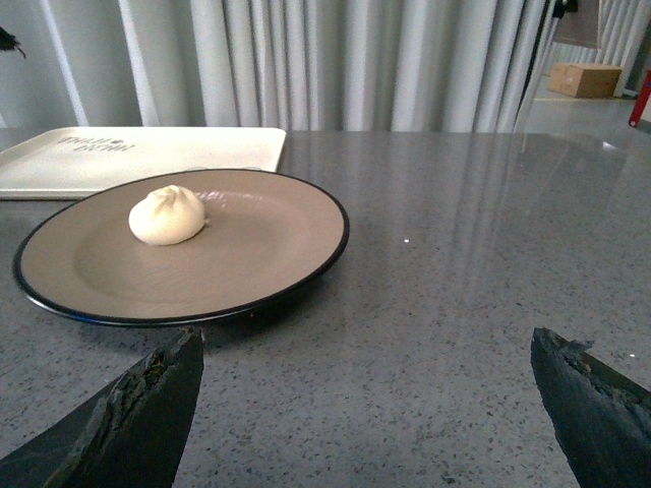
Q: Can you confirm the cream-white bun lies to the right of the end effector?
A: No
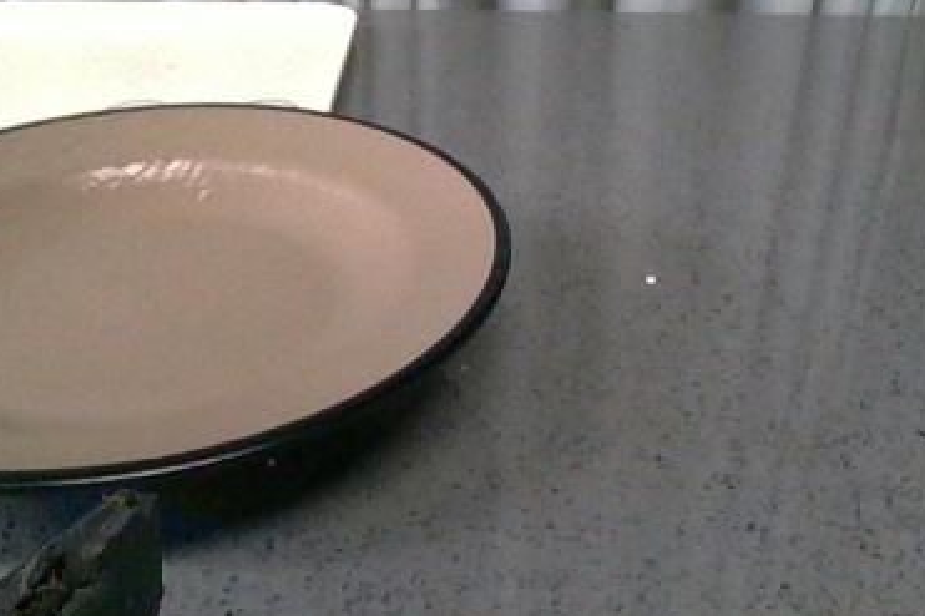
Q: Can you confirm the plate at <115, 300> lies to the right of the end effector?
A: No
